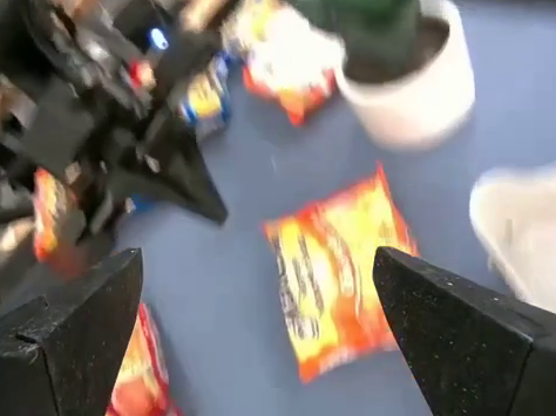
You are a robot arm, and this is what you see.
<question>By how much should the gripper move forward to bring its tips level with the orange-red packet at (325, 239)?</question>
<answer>~17.8cm.</answer>
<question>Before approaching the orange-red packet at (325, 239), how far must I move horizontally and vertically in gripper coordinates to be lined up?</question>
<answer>Right: 6.4cm / down: 7.9cm.</answer>
